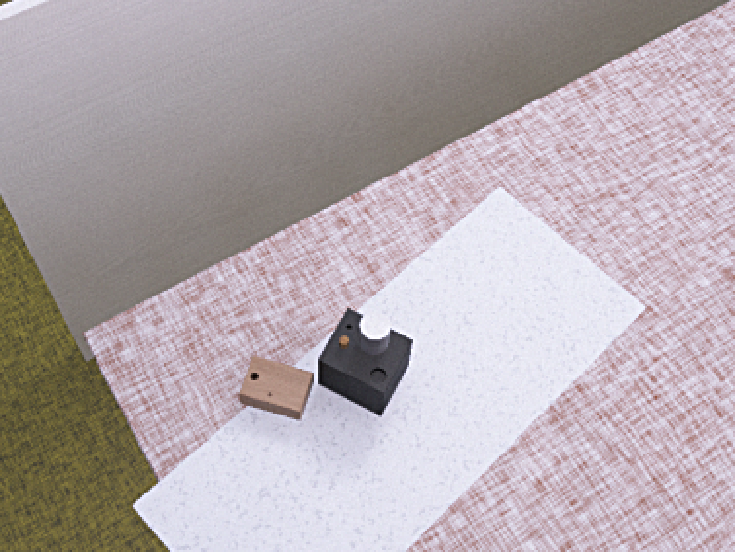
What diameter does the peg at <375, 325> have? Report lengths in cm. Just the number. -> 3
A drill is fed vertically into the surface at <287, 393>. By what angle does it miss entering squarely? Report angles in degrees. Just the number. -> 0
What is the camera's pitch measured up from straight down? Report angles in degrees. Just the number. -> 27
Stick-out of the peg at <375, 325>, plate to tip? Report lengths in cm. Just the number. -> 4
